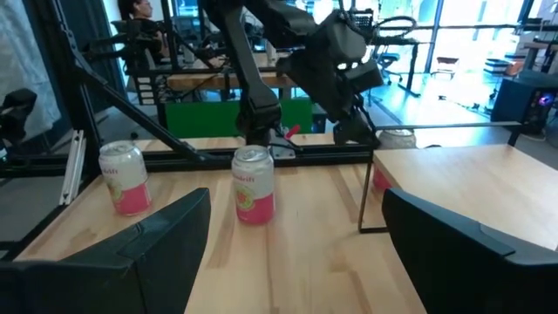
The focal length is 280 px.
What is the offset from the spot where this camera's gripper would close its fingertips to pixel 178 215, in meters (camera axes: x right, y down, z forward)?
(-0.038, -0.001, -0.029)

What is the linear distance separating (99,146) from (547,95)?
3764 mm

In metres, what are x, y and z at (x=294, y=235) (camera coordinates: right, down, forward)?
(0.027, 0.128, 0.450)

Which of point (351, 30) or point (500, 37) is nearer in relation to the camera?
point (351, 30)

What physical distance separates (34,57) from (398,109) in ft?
12.644

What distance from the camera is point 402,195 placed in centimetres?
9.7

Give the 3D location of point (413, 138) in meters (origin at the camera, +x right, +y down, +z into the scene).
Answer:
(0.239, -0.030, 0.496)

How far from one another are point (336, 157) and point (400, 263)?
301mm

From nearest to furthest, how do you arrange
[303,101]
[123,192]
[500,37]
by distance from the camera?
[123,192] → [303,101] → [500,37]

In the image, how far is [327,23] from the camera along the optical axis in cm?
37.6

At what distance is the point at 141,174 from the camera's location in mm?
487

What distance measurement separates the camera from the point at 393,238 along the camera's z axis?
0.100 meters

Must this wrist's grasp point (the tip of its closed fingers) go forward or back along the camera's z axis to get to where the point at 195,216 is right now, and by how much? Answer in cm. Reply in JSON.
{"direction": "back", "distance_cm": 2.0}

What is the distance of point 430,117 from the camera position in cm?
330.8

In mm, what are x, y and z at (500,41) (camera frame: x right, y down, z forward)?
(3126, -1595, 3941)

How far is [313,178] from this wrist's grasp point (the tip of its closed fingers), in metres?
0.502

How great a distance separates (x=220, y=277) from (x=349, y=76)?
1.150 ft

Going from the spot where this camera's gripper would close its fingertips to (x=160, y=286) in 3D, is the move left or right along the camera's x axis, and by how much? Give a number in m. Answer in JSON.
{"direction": "left", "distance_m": 0.039}

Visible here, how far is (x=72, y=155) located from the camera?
56.6 cm

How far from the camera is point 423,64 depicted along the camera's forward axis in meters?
4.533

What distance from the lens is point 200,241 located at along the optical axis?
9.3 cm

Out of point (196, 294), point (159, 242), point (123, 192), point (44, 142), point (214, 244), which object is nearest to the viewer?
point (159, 242)

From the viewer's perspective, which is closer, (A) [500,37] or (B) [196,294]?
(B) [196,294]

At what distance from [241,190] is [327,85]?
0.695 ft

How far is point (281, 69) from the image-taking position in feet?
1.487

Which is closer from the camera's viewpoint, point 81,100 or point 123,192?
point 123,192

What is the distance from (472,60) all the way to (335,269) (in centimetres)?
514.3
